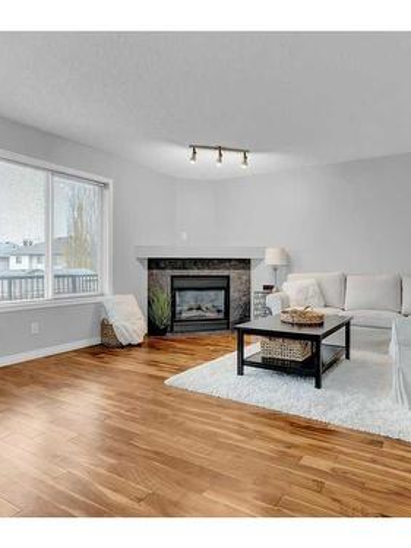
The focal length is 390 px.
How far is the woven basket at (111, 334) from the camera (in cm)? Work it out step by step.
Endpoints: (102, 318), (117, 347)
Real size: about 40.8 cm
Size in pixels = sqrt((117 - 102)^2 + (347 - 318)^2) = 33 px
Depth = focal length * real size / size in pixels = 390 * 40.8 / 33 = 482.2 cm
